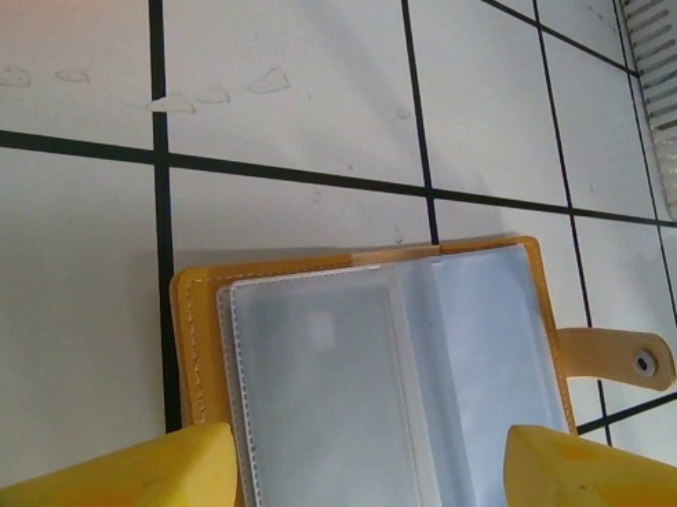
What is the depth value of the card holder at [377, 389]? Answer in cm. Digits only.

15.9

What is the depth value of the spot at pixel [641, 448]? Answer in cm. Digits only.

26.0

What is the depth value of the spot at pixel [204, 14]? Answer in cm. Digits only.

15.9

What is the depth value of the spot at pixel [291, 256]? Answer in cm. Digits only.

16.1

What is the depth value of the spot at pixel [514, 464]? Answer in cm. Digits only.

8.8

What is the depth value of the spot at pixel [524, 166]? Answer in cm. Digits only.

24.4

